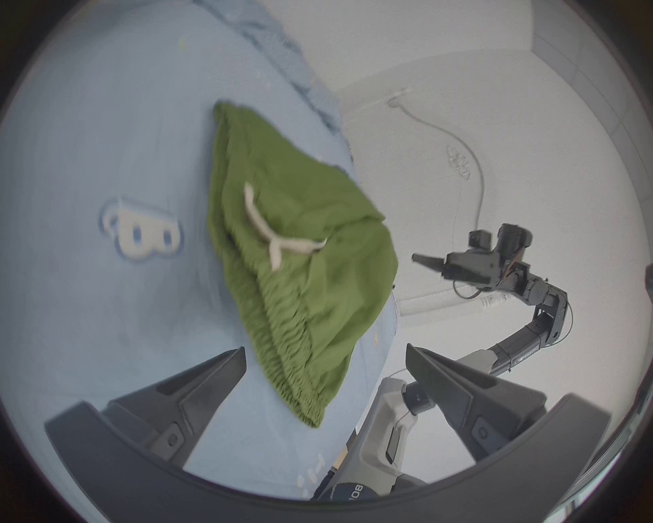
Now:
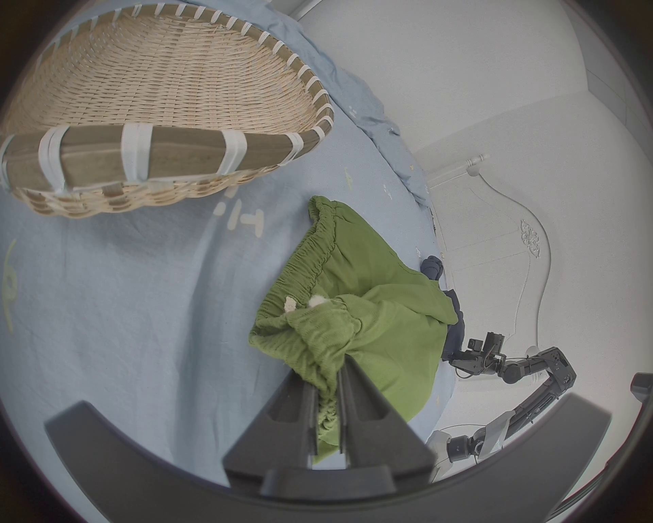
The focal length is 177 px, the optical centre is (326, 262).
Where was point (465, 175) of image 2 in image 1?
[385, 106]
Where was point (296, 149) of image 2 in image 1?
moved
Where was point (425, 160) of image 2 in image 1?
[344, 98]
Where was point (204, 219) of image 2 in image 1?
moved
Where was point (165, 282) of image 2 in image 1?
moved
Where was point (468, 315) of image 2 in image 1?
[399, 244]
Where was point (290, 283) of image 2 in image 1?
moved
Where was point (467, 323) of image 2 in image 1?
[399, 252]
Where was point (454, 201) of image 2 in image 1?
[373, 131]
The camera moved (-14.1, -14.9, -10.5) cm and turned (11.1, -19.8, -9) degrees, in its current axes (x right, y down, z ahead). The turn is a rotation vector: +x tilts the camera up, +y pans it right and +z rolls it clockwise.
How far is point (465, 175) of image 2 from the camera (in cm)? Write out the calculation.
Same point in image 1: (385, 106)
Lens distortion: too large to triangulate
Estimated depth ≈ 98.3 cm
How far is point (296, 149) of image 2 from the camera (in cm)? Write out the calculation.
Same point in image 1: it moved, so can't triangulate
Estimated depth ≈ 7.1 cm
